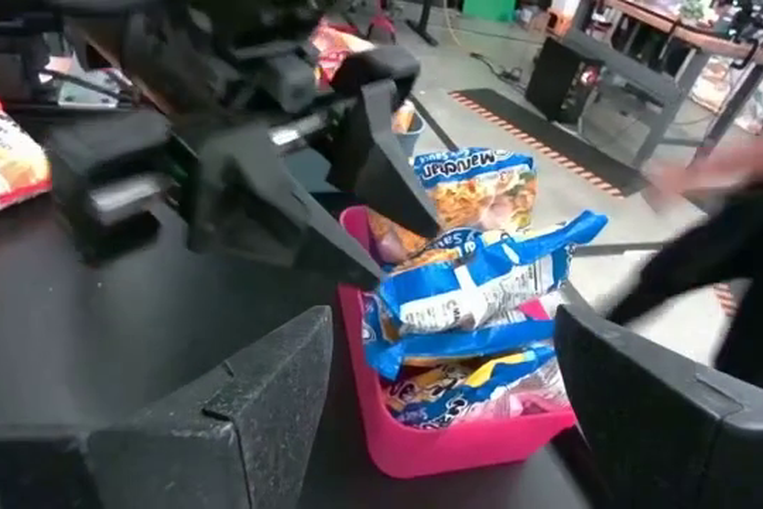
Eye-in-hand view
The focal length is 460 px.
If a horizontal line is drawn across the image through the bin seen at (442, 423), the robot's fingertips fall above it.
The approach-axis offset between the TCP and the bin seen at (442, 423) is 3 inches.
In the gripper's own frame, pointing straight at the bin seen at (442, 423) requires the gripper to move down.
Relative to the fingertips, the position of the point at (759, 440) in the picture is lower.
